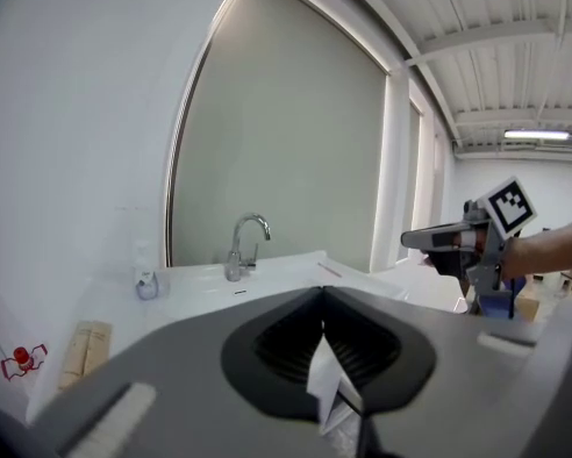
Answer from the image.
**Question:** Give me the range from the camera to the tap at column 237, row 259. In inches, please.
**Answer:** 24.9 in.

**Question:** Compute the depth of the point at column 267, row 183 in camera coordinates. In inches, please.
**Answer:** 33.7 in.

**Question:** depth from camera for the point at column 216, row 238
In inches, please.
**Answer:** 30.8 in.

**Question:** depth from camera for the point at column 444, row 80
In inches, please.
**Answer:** 46.7 in.

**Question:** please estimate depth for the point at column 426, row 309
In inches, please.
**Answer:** 2.6 in.

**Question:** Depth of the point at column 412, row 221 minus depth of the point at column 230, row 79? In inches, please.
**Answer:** 53.2 in.

